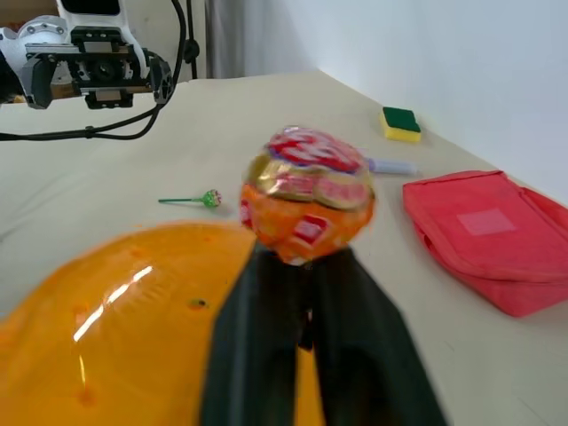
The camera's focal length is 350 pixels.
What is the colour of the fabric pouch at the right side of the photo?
Red
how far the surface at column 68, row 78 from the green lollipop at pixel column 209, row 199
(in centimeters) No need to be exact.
I'd say 23 centimeters.
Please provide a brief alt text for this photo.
A gripper holds a colourfully wrapped item above a pale table, with another robotic arm in the background.
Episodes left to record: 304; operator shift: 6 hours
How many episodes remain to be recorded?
There are 304 episodes left to record.
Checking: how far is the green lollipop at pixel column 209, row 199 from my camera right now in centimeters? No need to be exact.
It's 48 centimeters away.
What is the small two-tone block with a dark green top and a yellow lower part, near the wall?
It is a sponge with a green scouring side.
